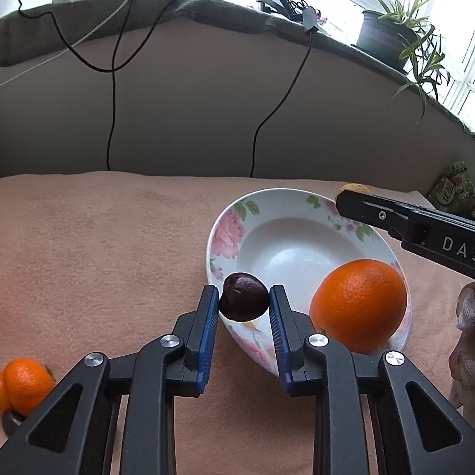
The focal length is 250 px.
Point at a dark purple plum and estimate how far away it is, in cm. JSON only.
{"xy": [244, 297], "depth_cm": 11.1}
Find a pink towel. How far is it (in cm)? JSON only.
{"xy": [84, 242], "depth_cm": 17.4}
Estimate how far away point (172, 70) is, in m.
0.287
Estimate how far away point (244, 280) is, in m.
0.116
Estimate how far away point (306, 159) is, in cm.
46.6
